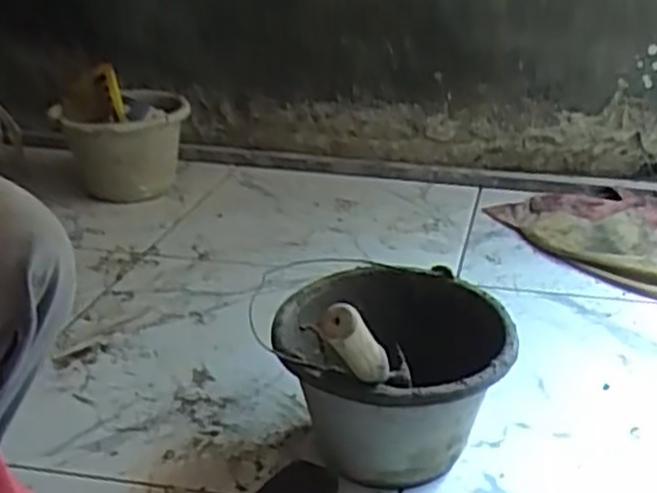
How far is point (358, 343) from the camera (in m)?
0.642
